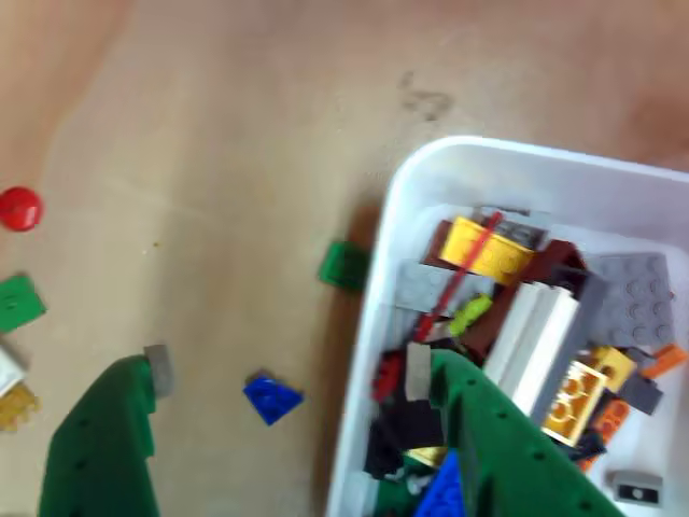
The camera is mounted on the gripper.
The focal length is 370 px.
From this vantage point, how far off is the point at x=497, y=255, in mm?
about 193 mm
